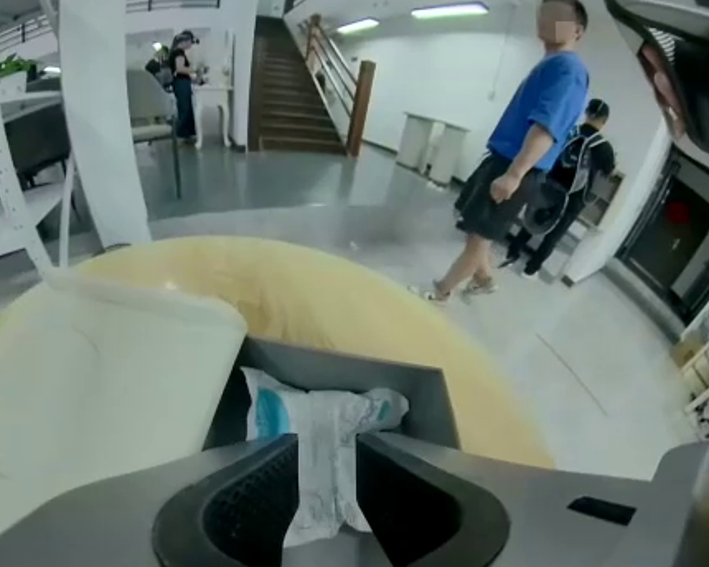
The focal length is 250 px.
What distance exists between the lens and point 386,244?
2005mm

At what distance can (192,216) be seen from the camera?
121.7 centimetres

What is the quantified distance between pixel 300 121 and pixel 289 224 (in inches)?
95.89

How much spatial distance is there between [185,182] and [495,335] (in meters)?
2.441

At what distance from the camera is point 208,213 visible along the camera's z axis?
4.159 feet

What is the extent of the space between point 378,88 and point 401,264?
4.060 m

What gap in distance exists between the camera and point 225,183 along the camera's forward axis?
1.672 metres

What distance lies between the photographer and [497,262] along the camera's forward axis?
2.273 meters

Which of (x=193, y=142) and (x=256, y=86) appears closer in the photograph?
(x=256, y=86)

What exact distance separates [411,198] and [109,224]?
7.257ft

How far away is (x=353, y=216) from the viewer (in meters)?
1.807

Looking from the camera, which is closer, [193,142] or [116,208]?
[116,208]

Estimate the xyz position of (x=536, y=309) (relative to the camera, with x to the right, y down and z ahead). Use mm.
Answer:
(1510, 174, 1865)

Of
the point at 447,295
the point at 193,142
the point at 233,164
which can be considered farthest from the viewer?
the point at 193,142

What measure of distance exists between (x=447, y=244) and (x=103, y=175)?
245.7cm

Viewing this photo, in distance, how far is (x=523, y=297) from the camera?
1.940 meters

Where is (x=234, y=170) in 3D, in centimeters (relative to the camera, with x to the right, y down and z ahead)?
(-100.7, -101.2, 195.6)

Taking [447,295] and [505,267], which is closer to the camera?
[447,295]

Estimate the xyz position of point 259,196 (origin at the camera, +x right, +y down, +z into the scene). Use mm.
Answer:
(-621, -596, 1577)

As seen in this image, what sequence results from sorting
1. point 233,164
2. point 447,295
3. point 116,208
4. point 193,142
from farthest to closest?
point 193,142
point 233,164
point 447,295
point 116,208

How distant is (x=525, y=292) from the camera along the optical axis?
6.600 ft

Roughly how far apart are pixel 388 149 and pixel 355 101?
5.136 feet

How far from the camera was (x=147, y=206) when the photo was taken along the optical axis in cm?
121.1
